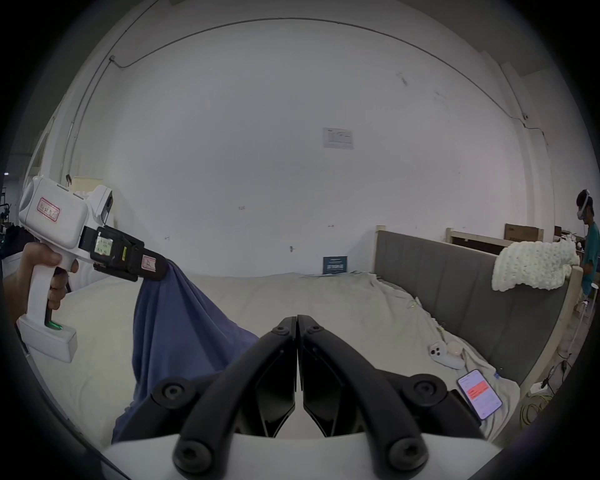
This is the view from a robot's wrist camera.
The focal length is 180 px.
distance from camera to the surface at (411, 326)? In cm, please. around 51.4 cm
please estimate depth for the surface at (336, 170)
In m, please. around 1.162 m
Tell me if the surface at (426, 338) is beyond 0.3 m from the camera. yes
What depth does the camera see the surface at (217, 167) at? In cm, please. around 109.9 cm
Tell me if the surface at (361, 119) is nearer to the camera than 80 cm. no
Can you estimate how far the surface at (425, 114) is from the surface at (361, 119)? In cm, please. around 75.3 cm
